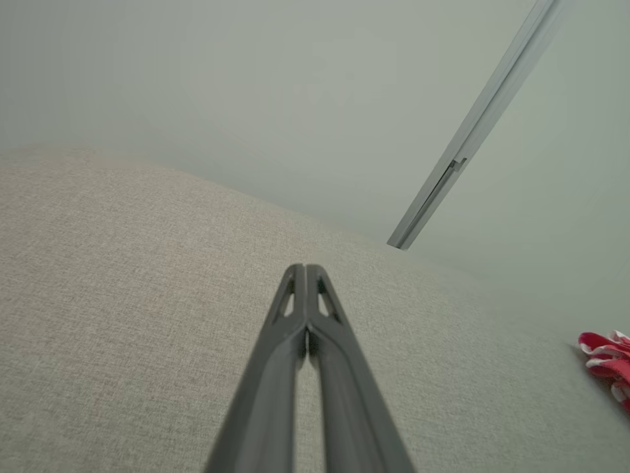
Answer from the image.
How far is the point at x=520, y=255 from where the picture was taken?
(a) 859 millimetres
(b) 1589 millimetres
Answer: (a)
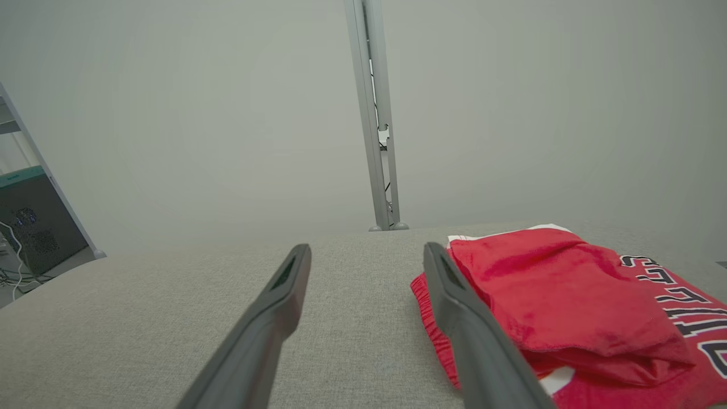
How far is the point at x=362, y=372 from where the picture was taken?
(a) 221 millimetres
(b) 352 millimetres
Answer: (a)
